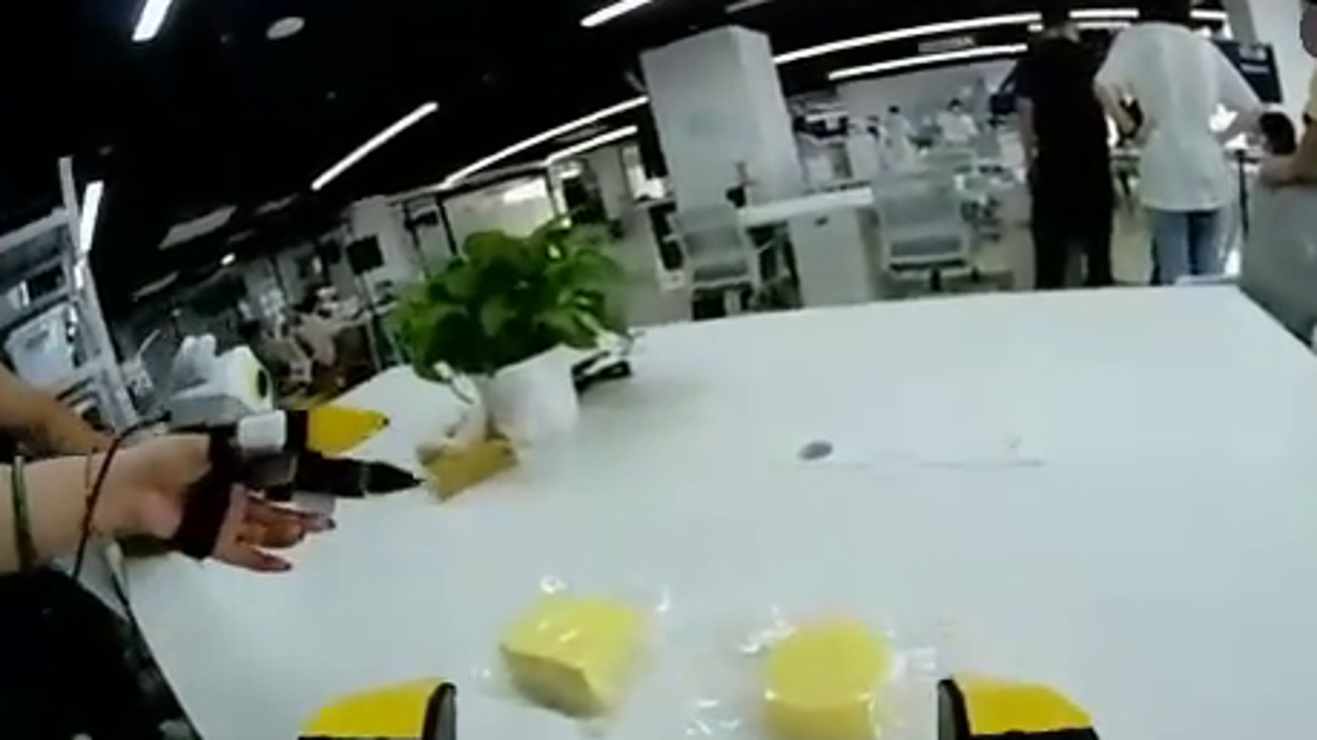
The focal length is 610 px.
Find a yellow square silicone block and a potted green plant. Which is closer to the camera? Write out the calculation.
Yellow square silicone block: at (569, 649), depth ≈ 39.8 cm
Potted green plant: at (500, 316), depth ≈ 75.3 cm
Comparison: 39.8 < 75.3
Closer to the camera: yellow square silicone block
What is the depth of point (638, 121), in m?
5.147
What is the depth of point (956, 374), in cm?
74.3
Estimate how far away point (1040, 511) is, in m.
0.447
